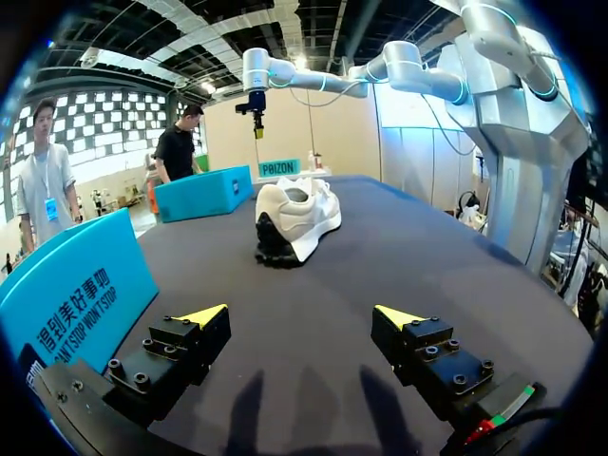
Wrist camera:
1. How far into the scene is the spot at pixel (422, 289), counting from the camera?
[A] 98 mm [B] 216 mm [C] 475 mm [D] 45 mm
[B]
2. Quick one: how much further out is the spot at pixel (188, 267) than the spot at pixel (219, 313)?
[A] 426 mm [B] 811 mm [C] 224 mm
[C]
3. Estimate how far the spot at pixel (422, 289) lies from the spot at pixel (154, 219) in the physical scene.
[A] 9039 mm [B] 4970 mm
[B]
4. Distance of the spot at pixel (138, 192) from the lens?
[A] 2081 mm [B] 4406 mm
[B]
5. which is deeper the spot at pixel (154, 219) or the spot at pixel (294, 283)
[A] the spot at pixel (154, 219) [B] the spot at pixel (294, 283)
[A]
6. How far apart are the spot at pixel (329, 298) and the spot at pixel (138, 192) in real space, point to point?
[A] 11607 mm [B] 6564 mm
[B]
